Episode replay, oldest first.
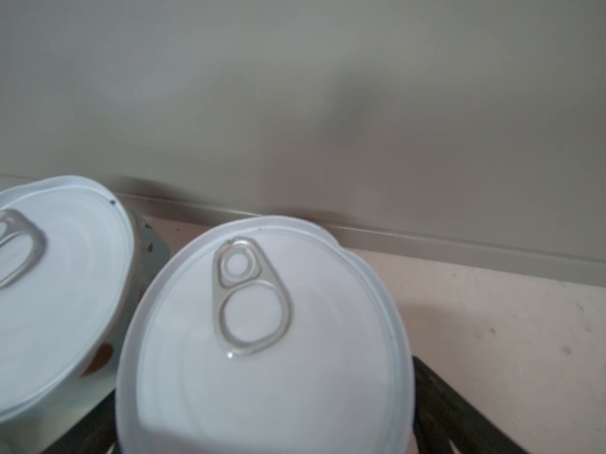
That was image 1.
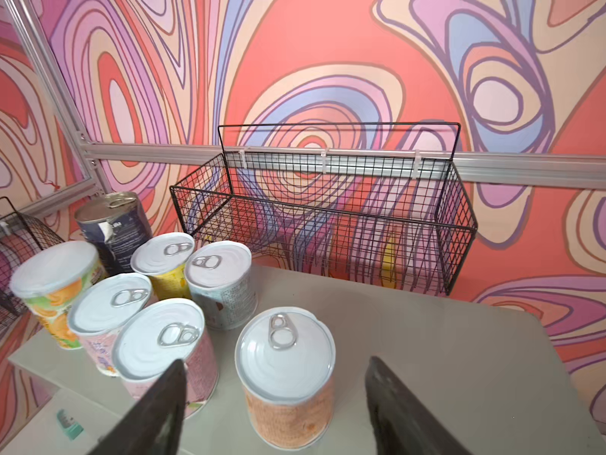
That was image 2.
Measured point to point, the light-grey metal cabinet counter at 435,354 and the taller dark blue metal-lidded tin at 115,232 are 36.4 cm apart.
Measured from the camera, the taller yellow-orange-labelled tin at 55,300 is 22.2 cm away.
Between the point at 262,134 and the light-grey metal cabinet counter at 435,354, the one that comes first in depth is the light-grey metal cabinet counter at 435,354.
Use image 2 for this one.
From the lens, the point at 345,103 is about 41.8 cm away.
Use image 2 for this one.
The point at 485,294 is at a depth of 50.4 cm.
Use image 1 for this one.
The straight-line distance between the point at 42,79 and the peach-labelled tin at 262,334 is 10.6 cm.
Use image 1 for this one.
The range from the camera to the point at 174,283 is 7.4 cm.
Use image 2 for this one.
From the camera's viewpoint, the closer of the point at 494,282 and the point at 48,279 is the point at 48,279.
